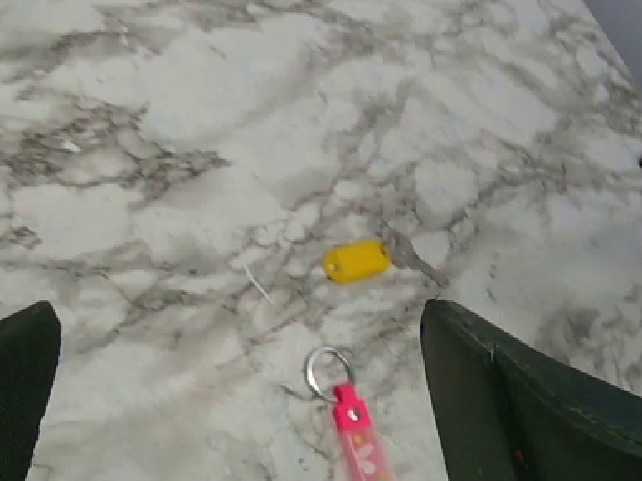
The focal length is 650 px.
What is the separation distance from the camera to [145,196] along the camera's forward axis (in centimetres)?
33.6

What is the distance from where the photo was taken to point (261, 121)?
1.329ft

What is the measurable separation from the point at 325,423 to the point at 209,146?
0.168 metres

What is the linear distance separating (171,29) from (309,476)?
276mm

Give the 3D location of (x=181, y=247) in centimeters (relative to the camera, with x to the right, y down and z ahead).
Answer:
(-7.3, 0.4, 33.5)

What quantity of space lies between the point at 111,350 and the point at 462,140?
0.326 m

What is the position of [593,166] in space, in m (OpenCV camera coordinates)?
(0.243, -0.066, 0.601)

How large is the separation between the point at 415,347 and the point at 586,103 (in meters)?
0.382

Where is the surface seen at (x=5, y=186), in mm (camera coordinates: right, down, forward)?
(-150, -26, 297)

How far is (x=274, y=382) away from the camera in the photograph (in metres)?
0.330

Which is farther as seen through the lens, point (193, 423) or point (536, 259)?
point (536, 259)

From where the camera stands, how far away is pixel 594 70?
69.4cm

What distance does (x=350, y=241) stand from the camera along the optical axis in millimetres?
401

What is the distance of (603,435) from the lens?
0.075 m

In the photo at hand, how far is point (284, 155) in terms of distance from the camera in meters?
0.403

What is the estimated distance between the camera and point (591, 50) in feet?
2.339

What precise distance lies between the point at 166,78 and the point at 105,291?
0.143m

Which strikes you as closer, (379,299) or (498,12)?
(379,299)

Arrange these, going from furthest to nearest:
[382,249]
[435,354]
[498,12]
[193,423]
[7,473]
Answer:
[498,12] > [382,249] > [193,423] > [435,354] > [7,473]

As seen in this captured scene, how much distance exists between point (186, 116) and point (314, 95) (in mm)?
104

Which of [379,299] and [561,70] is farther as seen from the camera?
[561,70]

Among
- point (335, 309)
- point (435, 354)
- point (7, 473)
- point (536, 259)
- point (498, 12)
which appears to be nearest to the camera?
point (7, 473)

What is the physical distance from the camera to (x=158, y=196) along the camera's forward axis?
34.1 cm
